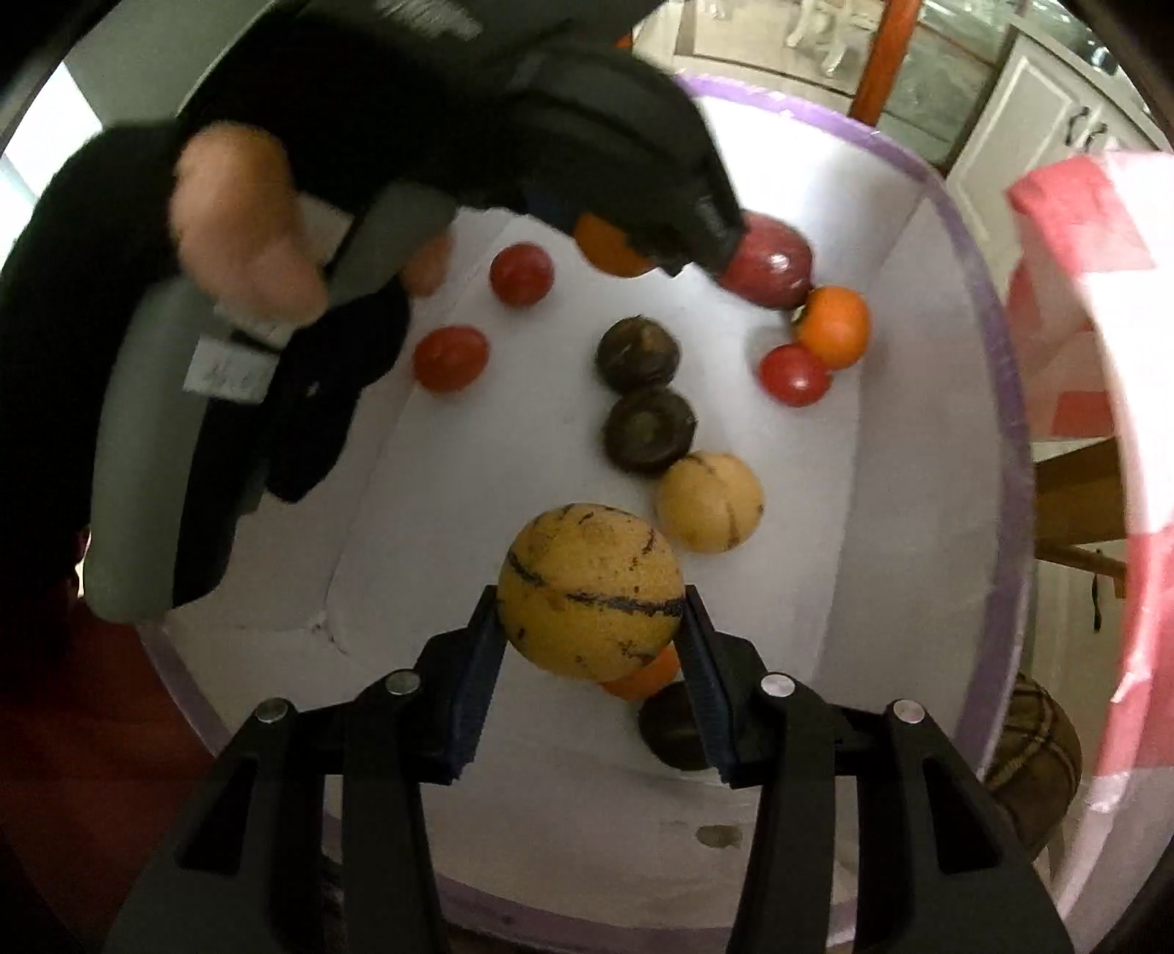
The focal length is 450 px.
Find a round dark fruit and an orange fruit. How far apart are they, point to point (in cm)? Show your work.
Round dark fruit: at (637, 352), depth ≈ 18.8 cm
Orange fruit: at (833, 326), depth ≈ 18.1 cm
Gap in the image plane ≈ 9.6 cm
Depth gap = 18.8 − 18.1 = 0.7 cm
Straight-line distance = √(gap in the image plane² + depth gap²) = √(9.6² + 0.7²) = 9.6 cm
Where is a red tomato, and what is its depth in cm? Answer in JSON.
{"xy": [450, 359], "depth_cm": 20.0}
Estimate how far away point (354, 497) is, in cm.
20.1
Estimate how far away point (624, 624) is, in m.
0.10
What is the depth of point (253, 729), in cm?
5.7
